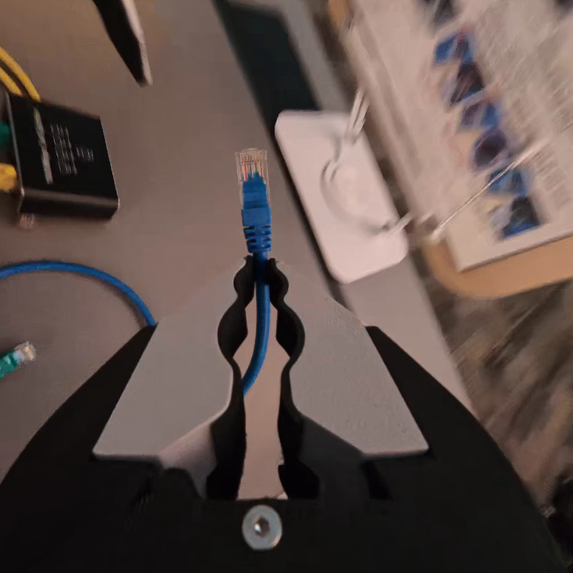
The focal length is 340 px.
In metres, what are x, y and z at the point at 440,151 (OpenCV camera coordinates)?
(0.128, -0.113, 0.297)

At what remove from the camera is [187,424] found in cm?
6.8

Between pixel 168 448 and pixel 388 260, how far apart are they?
1.493 ft

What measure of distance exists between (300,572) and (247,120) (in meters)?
0.430

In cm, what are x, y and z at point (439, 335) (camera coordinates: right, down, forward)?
(22.3, 7.3, 51.5)

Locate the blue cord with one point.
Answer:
(263,327)

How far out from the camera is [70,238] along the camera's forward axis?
0.850ft

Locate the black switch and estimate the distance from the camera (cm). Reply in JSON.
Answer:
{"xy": [62, 154], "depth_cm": 23.7}

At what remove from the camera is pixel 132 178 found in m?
0.302

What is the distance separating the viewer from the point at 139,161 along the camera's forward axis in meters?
0.311

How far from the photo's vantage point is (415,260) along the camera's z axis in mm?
1835

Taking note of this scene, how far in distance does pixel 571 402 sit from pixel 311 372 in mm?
3196

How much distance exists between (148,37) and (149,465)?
0.431m

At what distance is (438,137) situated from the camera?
0.297m

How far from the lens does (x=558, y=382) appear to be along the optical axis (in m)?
2.449

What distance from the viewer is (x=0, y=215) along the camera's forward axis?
0.236 metres
